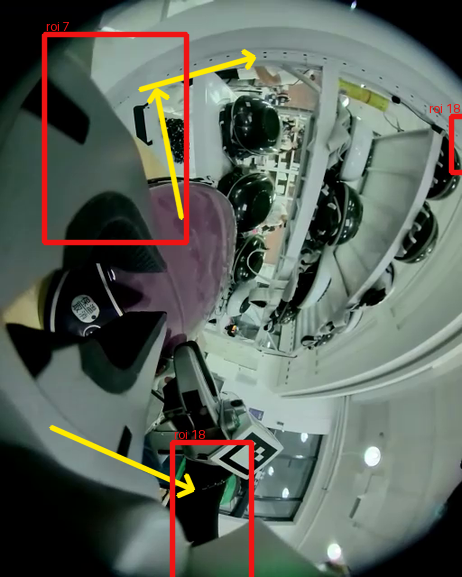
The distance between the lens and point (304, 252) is 25.2 inches.
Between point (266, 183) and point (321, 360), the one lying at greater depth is point (321, 360).
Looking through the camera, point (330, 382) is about 56.2 inches away.
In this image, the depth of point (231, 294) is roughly 41.6 inches.
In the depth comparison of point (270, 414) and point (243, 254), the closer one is point (243, 254).
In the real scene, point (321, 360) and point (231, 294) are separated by 99.5 inches, point to point.
